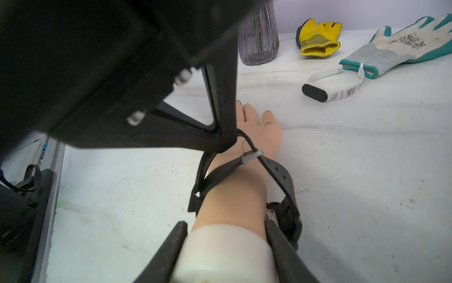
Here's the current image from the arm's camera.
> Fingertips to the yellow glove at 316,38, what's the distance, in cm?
41.3 centimetres from the fingertips.
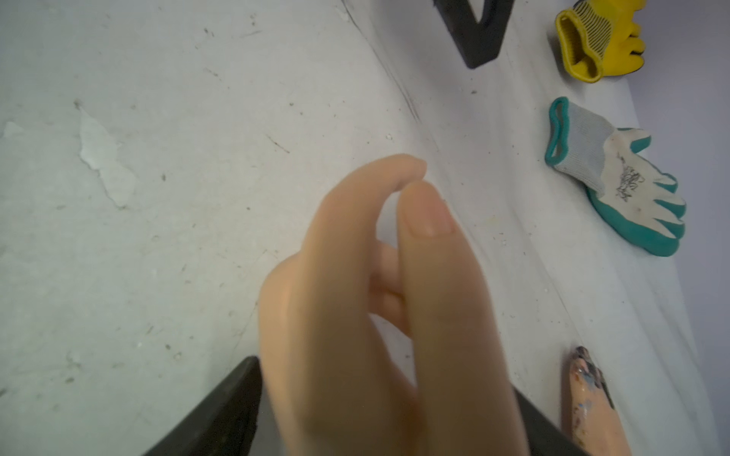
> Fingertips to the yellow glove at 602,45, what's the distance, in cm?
36.9 centimetres from the fingertips.
